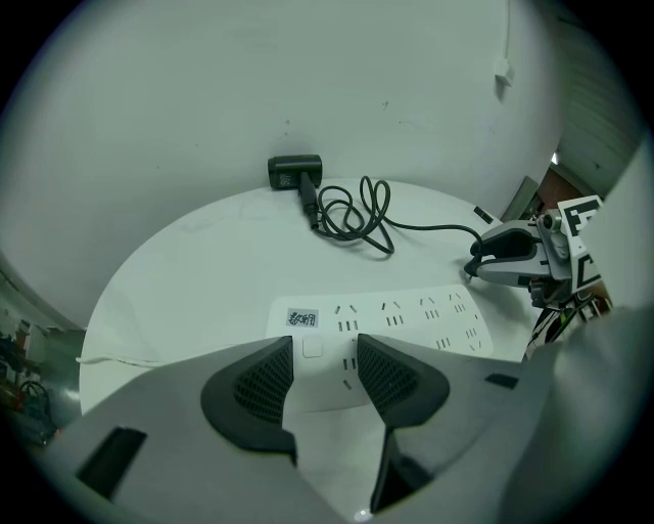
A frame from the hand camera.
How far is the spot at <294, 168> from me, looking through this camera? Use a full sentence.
The distance between the lens and the spot at <294, 168> is 28.5 centimeters.
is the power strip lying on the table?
yes, it is
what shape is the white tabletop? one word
round
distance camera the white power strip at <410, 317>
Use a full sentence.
The distance from the camera to the white power strip at <410, 317> is 11.5 centimeters.
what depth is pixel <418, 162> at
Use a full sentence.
Seen from the camera, pixel <418, 162> lies at a depth of 40.6 centimeters.
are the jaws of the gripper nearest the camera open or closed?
open
